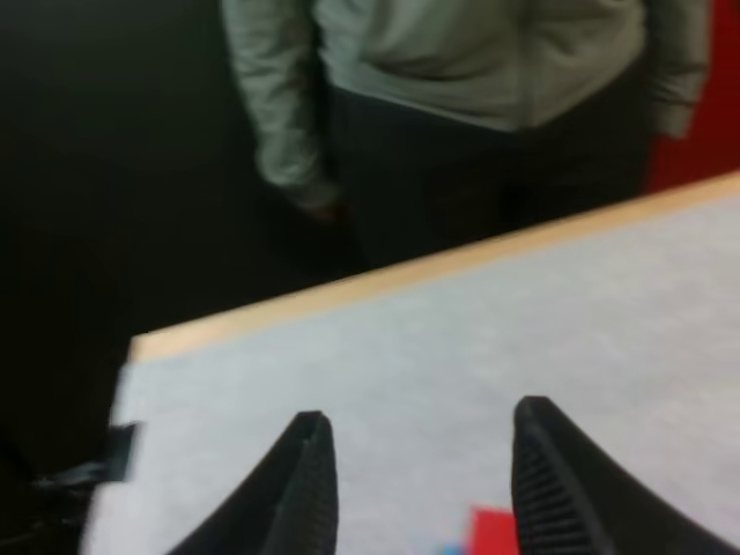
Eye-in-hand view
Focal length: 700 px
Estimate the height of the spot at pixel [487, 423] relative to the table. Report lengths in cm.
0.0
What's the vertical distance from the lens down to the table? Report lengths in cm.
41.4
